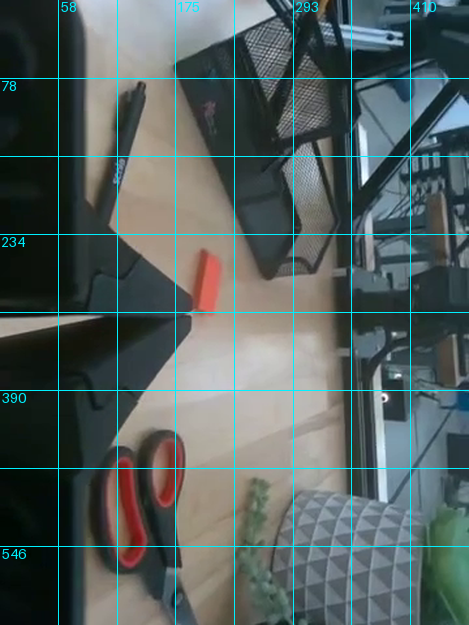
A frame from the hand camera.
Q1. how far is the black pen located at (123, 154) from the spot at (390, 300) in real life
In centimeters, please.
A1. 41.9 centimetres

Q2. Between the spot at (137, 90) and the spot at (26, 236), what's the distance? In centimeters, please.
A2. 27.3 centimetres

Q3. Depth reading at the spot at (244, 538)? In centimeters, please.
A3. 36.7 centimetres

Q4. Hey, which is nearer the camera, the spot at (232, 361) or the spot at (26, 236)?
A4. The spot at (26, 236)

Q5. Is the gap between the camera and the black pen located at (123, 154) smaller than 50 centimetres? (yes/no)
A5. Yes

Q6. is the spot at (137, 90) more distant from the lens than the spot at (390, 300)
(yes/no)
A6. No

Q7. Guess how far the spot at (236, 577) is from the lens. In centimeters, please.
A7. 35.6 centimetres

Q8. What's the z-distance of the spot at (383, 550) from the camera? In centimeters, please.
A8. 36.5 centimetres

